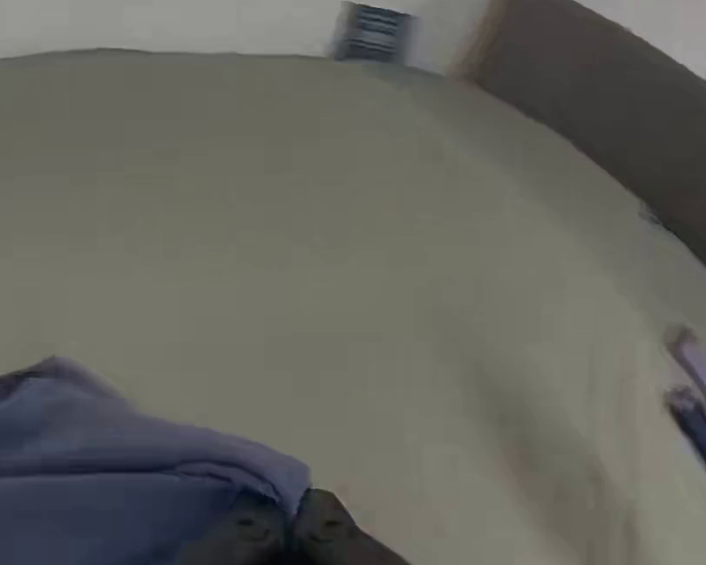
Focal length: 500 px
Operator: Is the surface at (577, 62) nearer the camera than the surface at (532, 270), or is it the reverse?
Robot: surface at (532, 270)
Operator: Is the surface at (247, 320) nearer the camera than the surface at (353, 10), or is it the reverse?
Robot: surface at (247, 320)
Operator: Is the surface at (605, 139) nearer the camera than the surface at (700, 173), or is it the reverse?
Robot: surface at (700, 173)
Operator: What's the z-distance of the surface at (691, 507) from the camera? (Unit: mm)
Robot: 405
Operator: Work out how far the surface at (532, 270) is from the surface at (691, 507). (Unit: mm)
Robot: 334
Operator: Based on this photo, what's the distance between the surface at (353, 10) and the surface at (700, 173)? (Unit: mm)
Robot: 786
